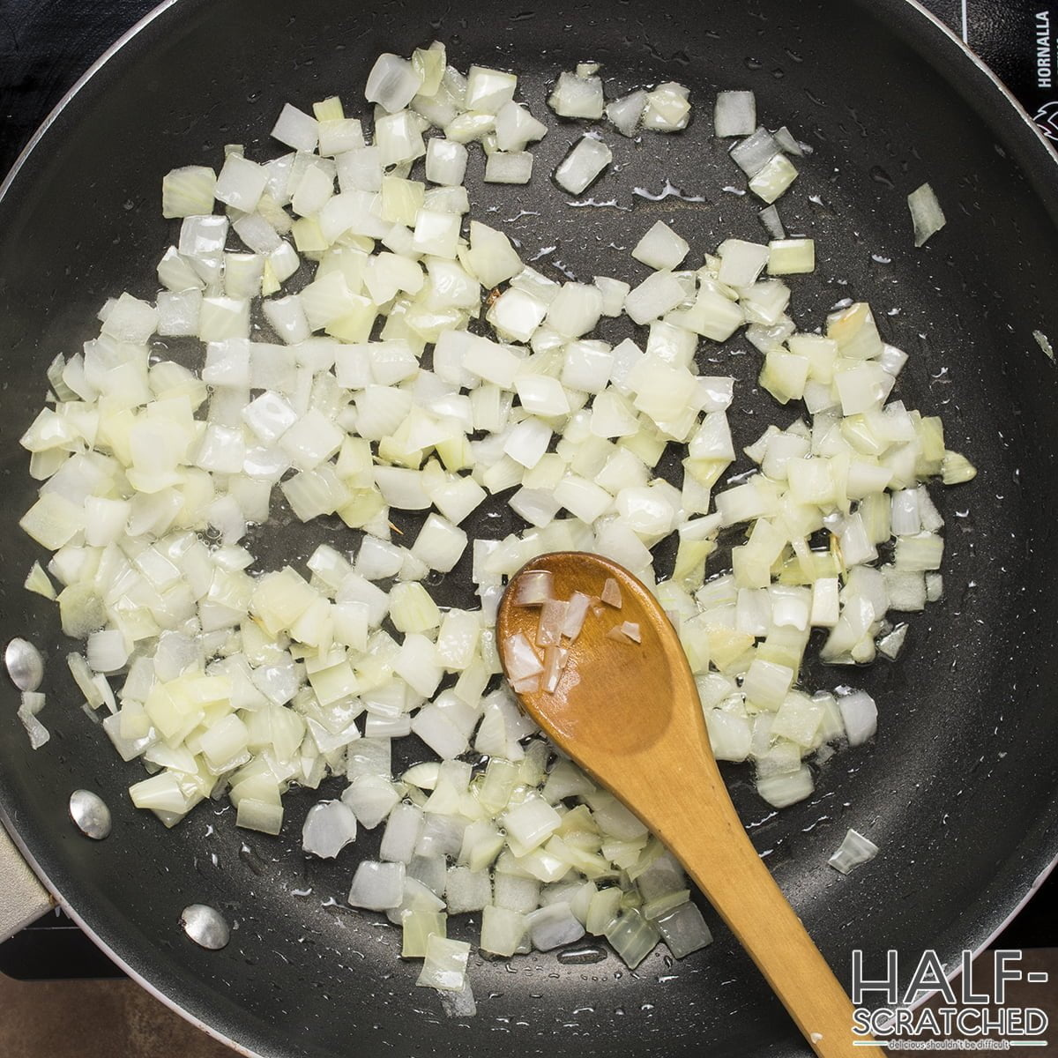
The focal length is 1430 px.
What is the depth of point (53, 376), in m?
0.370
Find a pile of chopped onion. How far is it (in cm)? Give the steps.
Pixel: (443, 458)
Edge pixels: (28, 443), (940, 577)
Size in the image = √((940 - 28)² + (577 - 443)²) = 922 px
True size ≈ 24.0 cm
Distance from the camera = focal length × true size / size in the image = 1430 × 24.0 / 922 = 37.2 cm
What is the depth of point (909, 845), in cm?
38.4
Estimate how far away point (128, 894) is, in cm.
36.5
